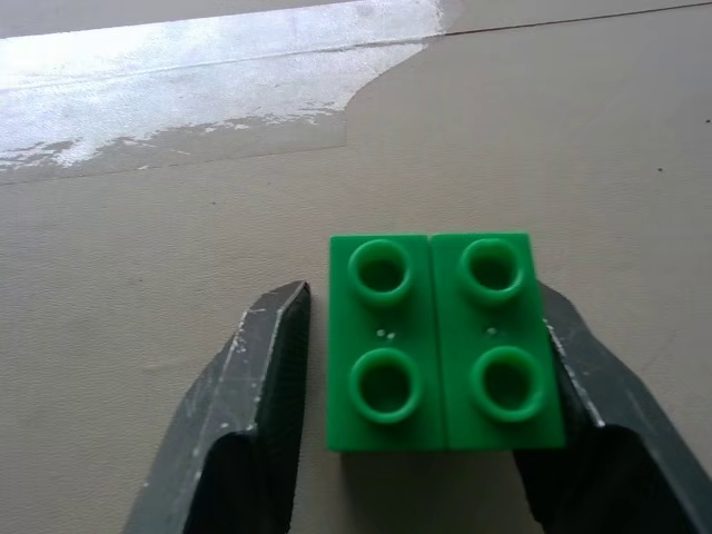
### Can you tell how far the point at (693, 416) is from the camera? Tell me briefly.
Maybe 3.6 inches.

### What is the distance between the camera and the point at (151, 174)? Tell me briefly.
Close to 4.9 inches.

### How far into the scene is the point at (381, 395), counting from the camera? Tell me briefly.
2.6 inches.

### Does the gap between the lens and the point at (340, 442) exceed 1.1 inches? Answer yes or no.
yes

